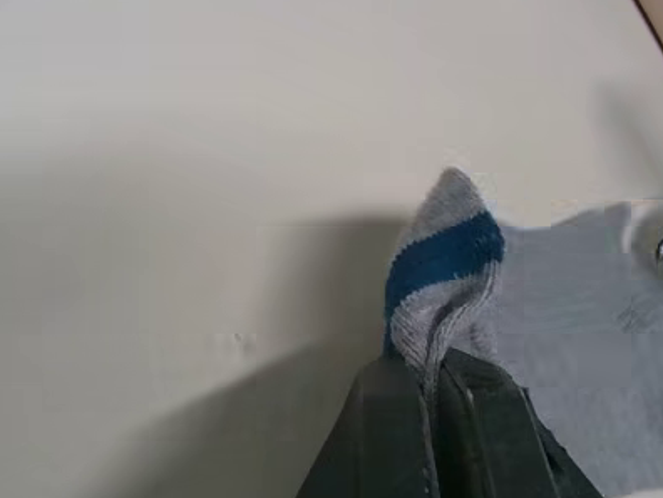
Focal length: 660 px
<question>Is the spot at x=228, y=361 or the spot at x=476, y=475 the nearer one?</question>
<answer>The spot at x=476, y=475.</answer>
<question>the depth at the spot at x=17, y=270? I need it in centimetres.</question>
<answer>Approx. 10.0 centimetres.</answer>
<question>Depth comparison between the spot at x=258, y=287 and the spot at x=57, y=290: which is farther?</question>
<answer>The spot at x=258, y=287.</answer>
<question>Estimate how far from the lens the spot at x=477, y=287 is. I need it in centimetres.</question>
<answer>Approx. 10.2 centimetres.</answer>
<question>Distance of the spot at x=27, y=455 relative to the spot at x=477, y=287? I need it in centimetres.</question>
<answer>Approx. 6.9 centimetres.</answer>
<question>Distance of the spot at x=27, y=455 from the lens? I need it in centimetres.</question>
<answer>Approx. 8.8 centimetres.</answer>
